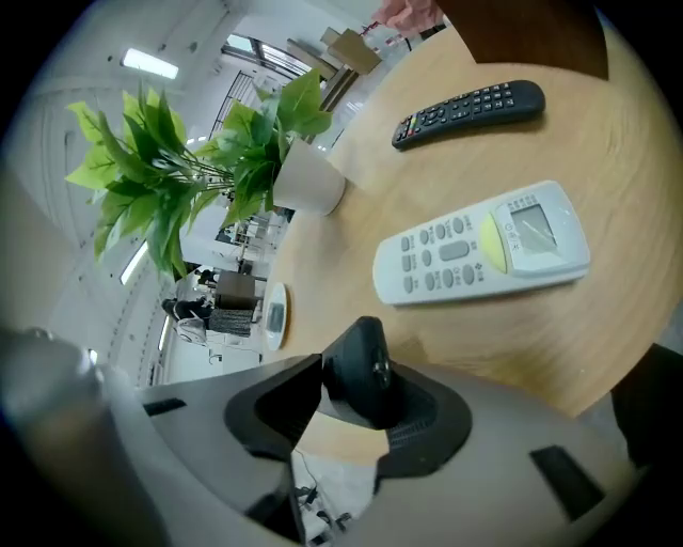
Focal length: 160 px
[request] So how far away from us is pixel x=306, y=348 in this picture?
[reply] I'd estimate 22.4cm.
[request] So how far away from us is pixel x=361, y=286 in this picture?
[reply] I'd estimate 16.4cm.
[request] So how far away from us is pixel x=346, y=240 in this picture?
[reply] I'd estimate 20.0cm.
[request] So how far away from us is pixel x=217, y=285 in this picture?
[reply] I'd estimate 188.3cm.
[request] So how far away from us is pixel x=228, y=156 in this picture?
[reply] I'd estimate 14.4cm.
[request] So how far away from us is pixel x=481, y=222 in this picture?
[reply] I'd estimate 6.9cm.
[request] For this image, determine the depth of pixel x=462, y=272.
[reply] It's about 7.5cm away.
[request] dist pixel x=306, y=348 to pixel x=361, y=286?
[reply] Estimated: 13.5cm.
